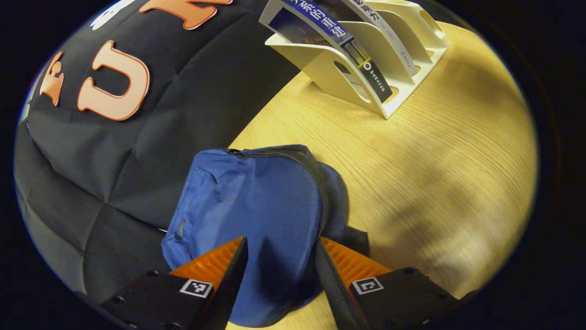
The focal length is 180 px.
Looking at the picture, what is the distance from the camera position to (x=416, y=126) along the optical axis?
193mm

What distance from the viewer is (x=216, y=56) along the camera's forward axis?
0.402 metres

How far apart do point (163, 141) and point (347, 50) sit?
0.641m

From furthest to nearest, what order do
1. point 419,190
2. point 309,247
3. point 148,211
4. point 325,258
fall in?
point 148,211 → point 419,190 → point 309,247 → point 325,258

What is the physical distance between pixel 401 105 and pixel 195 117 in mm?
589

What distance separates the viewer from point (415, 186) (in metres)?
0.164

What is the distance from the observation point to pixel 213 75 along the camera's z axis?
44.5 cm

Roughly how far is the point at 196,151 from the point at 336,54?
2.032 ft

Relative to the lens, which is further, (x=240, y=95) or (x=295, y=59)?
(x=240, y=95)

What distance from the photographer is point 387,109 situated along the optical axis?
0.221 meters

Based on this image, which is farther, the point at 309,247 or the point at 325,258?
the point at 309,247

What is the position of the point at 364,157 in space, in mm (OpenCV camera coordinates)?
(103, -12, 236)

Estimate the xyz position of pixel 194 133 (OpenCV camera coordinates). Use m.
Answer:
(-0.354, -0.133, 0.551)

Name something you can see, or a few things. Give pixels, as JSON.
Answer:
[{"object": "closed schoolbag", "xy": [258, 208]}]

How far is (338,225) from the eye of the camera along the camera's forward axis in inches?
6.83

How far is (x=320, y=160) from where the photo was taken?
29.3cm

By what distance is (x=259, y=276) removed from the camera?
13.2 cm

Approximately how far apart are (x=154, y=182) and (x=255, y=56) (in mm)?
658
